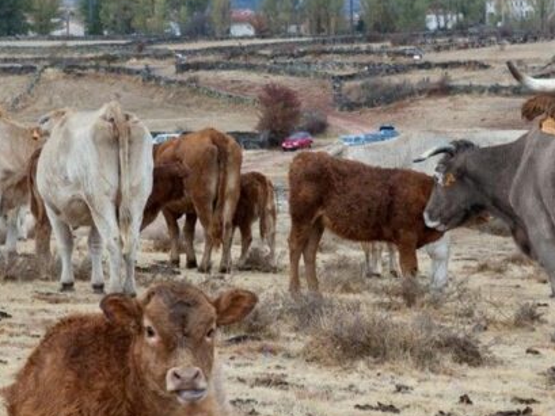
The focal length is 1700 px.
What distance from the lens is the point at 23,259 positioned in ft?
63.7

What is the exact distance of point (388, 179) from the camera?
18088mm

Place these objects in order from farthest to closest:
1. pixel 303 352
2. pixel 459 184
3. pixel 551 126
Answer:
pixel 459 184 → pixel 303 352 → pixel 551 126

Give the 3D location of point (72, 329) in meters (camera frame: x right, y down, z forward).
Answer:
(-1.08, 0.64, 8.97)

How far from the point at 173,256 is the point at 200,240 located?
3.52 meters

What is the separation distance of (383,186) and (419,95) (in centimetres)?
6184

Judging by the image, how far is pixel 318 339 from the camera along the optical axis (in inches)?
504

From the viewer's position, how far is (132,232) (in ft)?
57.1

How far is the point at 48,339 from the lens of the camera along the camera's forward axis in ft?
29.8

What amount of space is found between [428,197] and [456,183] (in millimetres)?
1317

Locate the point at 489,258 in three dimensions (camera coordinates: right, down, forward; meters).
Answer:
(3.12, 0.74, 24.96)

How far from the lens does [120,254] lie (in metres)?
17.2

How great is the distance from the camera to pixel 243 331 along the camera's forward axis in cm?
1383

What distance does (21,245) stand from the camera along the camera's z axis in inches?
980

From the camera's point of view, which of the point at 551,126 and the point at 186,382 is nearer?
the point at 186,382

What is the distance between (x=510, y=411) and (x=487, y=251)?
53.4 feet

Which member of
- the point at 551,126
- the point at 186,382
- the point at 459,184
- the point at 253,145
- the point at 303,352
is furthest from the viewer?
the point at 253,145

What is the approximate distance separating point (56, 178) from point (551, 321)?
5.42m

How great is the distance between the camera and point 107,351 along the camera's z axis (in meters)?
8.55

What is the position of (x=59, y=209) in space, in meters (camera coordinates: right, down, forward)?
(-2.32, 0.01, 18.08)

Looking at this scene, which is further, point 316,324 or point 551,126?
point 316,324

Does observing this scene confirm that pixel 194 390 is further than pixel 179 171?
No

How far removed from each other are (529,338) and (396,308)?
2.28 m
